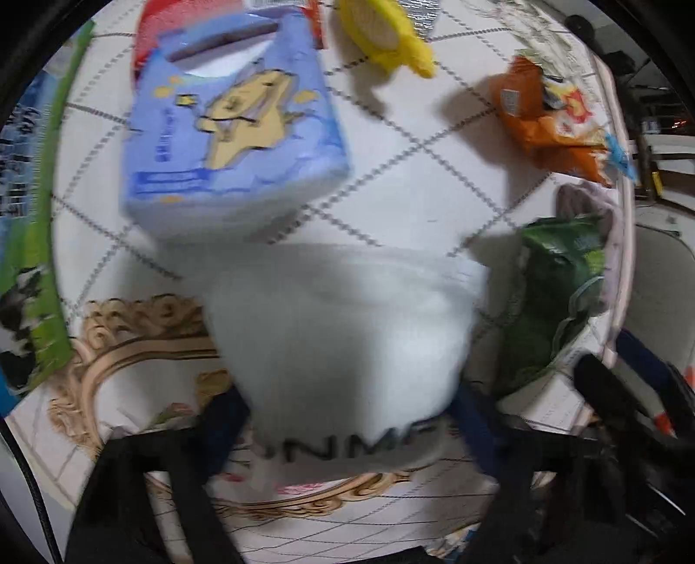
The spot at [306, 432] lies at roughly 8 cm from the camera.
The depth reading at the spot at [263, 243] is 9 cm.
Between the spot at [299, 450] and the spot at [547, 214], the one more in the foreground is the spot at [299, 450].
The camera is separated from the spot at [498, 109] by 9 cm.
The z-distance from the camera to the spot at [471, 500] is 19 cm.
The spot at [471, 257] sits 11 cm from the camera.
